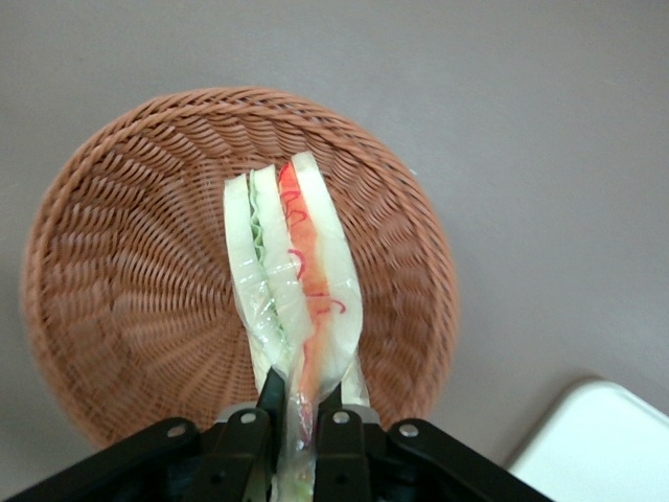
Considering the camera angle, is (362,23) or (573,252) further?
(573,252)

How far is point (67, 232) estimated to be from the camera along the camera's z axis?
10.81 inches

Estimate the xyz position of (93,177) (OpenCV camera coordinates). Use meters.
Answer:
(-0.160, -0.052, 0.265)

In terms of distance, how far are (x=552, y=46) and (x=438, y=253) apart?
18.1 cm

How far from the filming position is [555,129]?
304mm

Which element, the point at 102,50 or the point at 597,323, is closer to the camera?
the point at 102,50

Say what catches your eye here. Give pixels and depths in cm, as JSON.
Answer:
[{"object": "cream tray", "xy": [601, 445], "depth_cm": 34.3}, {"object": "sandwich", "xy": [298, 272], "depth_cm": 14.4}, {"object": "reddish-brown woven basket", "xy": [127, 263], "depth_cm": 30.9}]

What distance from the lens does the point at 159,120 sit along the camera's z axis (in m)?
0.249

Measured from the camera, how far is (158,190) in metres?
0.300

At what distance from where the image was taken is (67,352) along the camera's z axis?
0.951 ft

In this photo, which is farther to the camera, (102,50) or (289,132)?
(102,50)

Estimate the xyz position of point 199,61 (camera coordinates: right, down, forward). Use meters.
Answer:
(-0.102, -0.144, 0.297)

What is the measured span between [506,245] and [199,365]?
0.260 metres

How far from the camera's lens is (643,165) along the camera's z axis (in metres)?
0.308

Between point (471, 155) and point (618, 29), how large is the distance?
0.135m

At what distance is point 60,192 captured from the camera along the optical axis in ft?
0.846

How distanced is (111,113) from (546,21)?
1.075 feet

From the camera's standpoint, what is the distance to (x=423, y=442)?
10.4 centimetres
